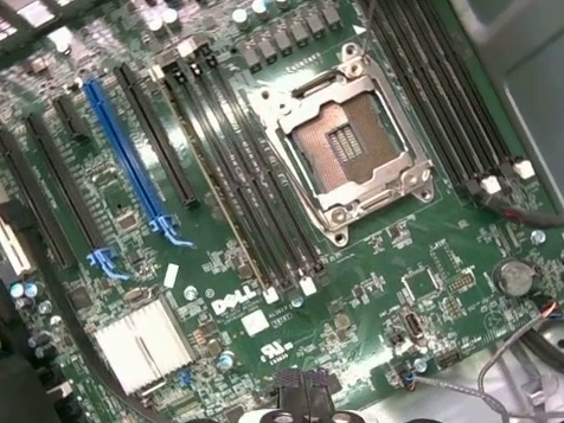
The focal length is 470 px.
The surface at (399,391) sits 27.0 cm from the camera.
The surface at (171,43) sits 28.4 cm from the camera.
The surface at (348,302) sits 27.3 cm from the camera.
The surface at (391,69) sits 27.9 cm from the camera.
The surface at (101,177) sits 28.1 cm from the camera.
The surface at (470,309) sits 27.1 cm from the camera.
